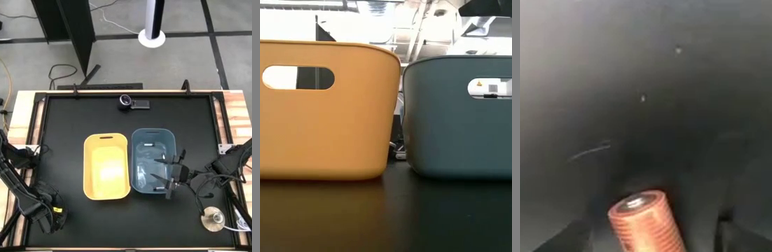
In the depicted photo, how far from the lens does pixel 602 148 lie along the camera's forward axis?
106mm

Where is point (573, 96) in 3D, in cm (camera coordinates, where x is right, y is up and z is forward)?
(-1.8, 0.7, 10.4)

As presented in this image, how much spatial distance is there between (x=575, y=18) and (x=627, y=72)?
0.054 ft

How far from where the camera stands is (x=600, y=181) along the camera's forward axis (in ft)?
0.356

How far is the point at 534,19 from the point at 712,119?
0.047 meters

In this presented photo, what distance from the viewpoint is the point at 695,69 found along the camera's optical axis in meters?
0.101

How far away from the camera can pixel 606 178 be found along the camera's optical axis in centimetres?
10.8

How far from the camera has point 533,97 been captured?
0.344 ft

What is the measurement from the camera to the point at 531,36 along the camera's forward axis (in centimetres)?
10.1

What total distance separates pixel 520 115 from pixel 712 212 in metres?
0.053

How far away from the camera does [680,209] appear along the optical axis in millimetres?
108

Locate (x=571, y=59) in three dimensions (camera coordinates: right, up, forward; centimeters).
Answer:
(-1.7, 1.5, 10.2)

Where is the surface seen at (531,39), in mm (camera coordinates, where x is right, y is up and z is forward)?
(-27, 20, 101)

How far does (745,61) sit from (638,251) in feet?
0.161

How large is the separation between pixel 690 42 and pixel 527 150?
0.048 meters

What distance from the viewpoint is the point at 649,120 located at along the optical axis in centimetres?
10.4

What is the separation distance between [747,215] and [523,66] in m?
0.065

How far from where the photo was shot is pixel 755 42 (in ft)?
0.322
